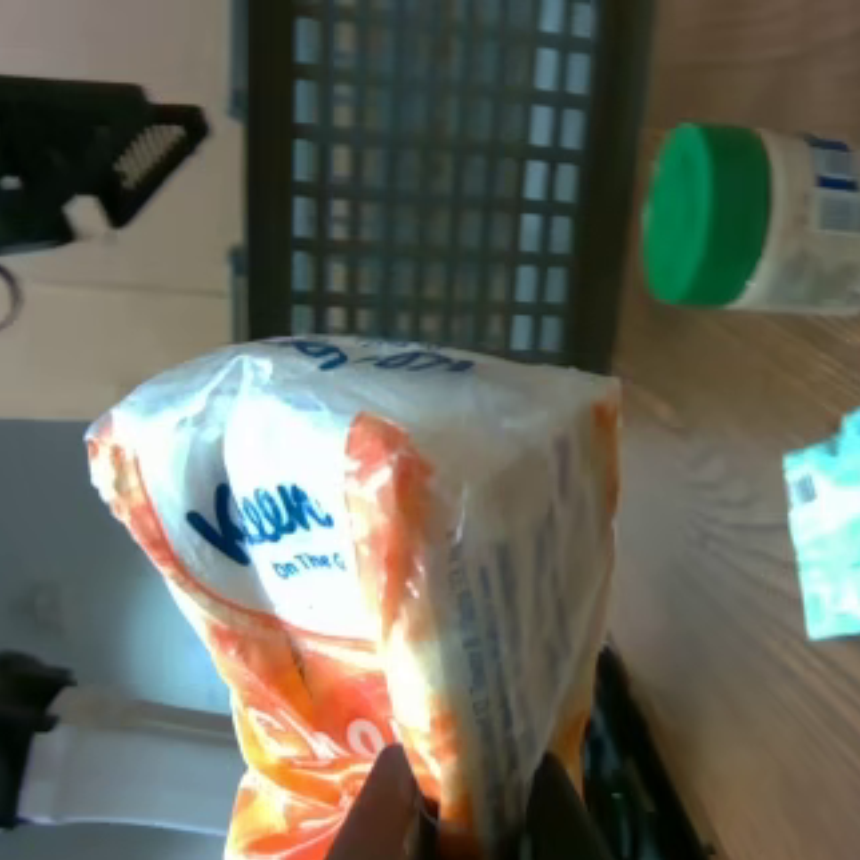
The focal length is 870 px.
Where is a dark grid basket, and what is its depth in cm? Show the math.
Position in the image: (442, 110)
Endpoints: (250, 154), (630, 186)
Span in the image = √((630 − 250)² + (186 − 154)²) = 381 px
True span ≈ 26.5 cm
Distance = focal length × true span / span in the image = 870 × 26.5 / 381 = 60.5 cm
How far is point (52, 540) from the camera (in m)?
3.198
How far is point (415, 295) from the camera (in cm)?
61.6
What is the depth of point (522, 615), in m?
0.079
